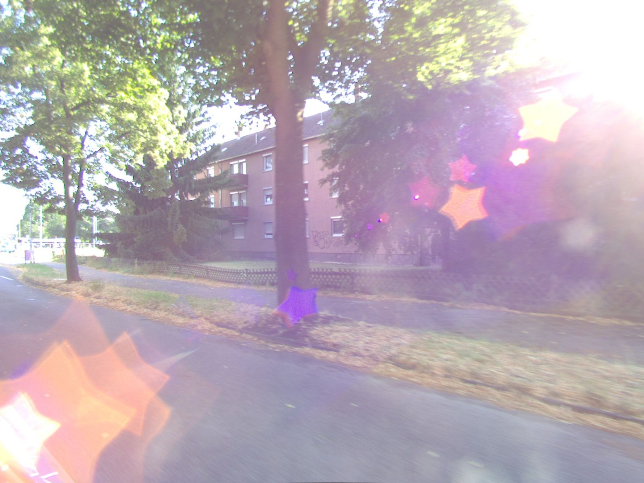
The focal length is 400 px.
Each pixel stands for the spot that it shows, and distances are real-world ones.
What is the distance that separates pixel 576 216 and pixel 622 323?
8.94ft

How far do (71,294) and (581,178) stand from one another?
15.4m

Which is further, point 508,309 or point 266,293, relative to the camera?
point 266,293

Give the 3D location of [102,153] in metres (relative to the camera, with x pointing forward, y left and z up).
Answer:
(17.87, 9.57, 3.72)

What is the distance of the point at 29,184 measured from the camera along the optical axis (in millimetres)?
15530

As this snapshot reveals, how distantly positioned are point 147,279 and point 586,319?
56.6ft

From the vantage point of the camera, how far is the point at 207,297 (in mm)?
11758

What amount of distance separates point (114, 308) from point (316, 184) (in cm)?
2076

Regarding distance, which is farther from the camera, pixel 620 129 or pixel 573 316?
pixel 620 129

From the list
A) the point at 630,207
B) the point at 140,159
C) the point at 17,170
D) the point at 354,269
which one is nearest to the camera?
the point at 630,207

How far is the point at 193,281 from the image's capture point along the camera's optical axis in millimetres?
16231

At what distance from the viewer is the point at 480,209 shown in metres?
10.2

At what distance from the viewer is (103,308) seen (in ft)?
34.9

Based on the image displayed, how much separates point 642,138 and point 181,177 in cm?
3066

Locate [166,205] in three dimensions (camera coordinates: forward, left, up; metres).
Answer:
(30.53, 11.63, 2.64)

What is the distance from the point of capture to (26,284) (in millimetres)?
18772

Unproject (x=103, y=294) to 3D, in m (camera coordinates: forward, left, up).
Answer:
(12.67, 6.75, -1.60)

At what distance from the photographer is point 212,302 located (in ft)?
33.5

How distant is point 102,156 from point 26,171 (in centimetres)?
287

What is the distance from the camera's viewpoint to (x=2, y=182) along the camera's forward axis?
48.7 feet

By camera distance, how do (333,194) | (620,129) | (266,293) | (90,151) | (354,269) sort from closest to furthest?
(620,129) → (354,269) → (266,293) → (90,151) → (333,194)

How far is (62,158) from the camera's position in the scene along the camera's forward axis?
612 inches

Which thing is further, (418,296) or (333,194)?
(333,194)
